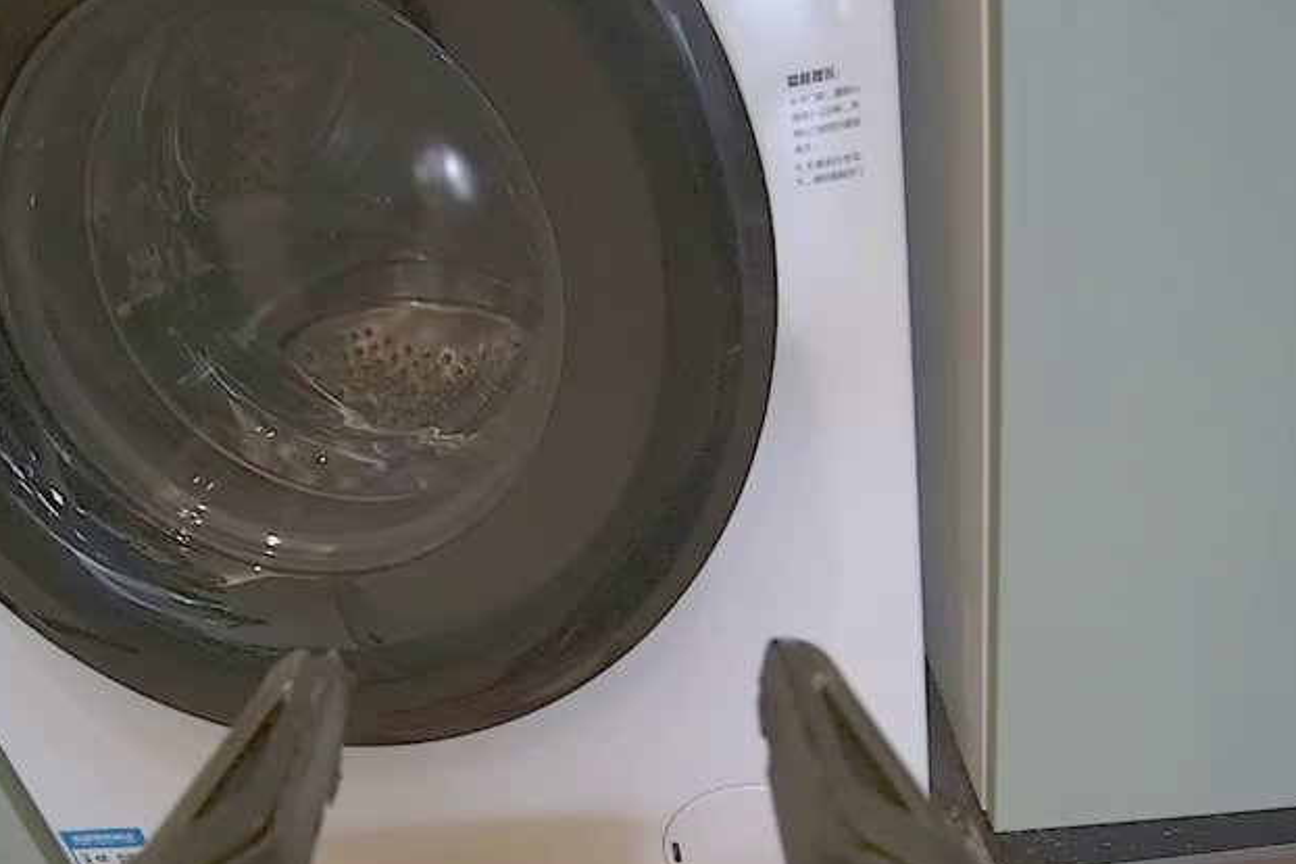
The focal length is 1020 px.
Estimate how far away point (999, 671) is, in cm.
56.9
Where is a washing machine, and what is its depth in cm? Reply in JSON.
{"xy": [269, 111], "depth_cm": 47.3}
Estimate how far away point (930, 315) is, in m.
0.493
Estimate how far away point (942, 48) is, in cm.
42.8
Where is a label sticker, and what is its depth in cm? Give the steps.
Pixel: (826, 121)
Edge pixels: (822, 68), (829, 182)
Size in the image = √((829 - 822)² + (182 - 68)²) = 114 px
True size ≈ 4.7 cm
Distance = focal length × true size / size in the image = 1020 × 4.7 / 114 = 42.1 cm
